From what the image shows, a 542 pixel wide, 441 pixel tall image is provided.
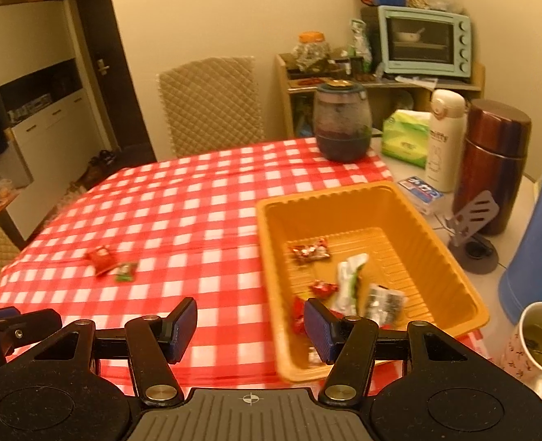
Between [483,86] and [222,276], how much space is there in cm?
135.5

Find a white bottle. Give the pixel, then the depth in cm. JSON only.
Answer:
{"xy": [442, 140], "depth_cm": 46.3}

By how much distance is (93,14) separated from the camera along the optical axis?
2.26m

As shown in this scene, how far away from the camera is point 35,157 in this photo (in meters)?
1.91

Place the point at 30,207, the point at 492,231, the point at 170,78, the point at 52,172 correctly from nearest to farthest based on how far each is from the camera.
the point at 492,231
the point at 170,78
the point at 30,207
the point at 52,172

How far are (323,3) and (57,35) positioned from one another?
261.1cm

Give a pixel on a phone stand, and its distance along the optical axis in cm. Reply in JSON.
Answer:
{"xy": [472, 226], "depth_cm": 35.0}

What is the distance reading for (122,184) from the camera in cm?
71.4

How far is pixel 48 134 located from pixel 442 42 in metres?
2.87

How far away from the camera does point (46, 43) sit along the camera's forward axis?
74.78 inches

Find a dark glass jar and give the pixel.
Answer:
(341, 124)

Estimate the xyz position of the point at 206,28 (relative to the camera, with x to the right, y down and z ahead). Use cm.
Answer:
(-29.0, -91.8, 122.5)

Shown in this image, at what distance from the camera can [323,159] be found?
26.17 inches

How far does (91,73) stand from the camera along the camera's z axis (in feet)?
8.45

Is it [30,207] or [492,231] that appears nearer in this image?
[492,231]

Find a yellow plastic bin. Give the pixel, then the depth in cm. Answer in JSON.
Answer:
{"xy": [390, 197], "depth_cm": 43.1}

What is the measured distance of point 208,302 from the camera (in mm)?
384

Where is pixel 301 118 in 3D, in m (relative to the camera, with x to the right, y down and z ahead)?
(0.132, -0.427, 1.228)

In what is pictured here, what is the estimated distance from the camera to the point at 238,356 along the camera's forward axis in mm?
316

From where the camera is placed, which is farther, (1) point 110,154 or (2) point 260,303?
(1) point 110,154

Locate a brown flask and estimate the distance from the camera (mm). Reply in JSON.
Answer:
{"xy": [495, 165], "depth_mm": 351}

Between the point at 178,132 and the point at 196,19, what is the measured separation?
57.6 centimetres
